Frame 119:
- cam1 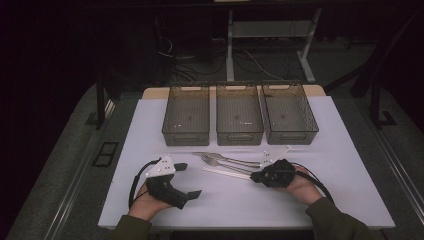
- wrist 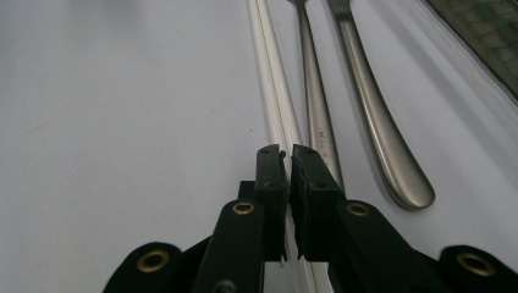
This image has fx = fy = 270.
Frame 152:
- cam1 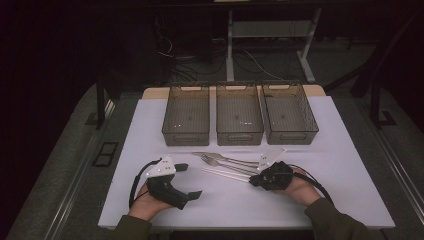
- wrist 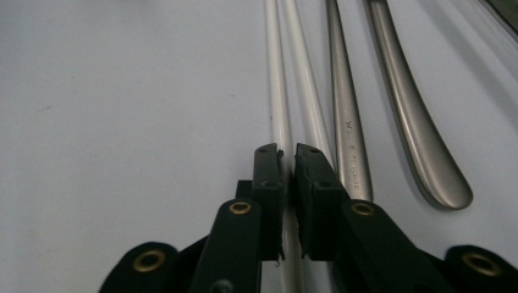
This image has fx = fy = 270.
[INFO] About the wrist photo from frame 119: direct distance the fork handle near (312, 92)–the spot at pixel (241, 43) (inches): 2
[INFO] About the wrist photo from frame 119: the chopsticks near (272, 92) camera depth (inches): 6
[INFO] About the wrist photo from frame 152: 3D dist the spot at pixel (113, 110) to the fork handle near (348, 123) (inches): 4
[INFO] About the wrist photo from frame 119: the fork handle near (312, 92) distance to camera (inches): 5
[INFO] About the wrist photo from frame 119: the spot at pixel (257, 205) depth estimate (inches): 3
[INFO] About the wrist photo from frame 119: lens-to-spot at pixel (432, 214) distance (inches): 4
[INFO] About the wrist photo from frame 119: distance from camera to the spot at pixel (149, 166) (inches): 5
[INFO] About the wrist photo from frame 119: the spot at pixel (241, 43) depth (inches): 6
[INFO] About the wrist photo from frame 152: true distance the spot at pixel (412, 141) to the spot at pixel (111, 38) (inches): 6
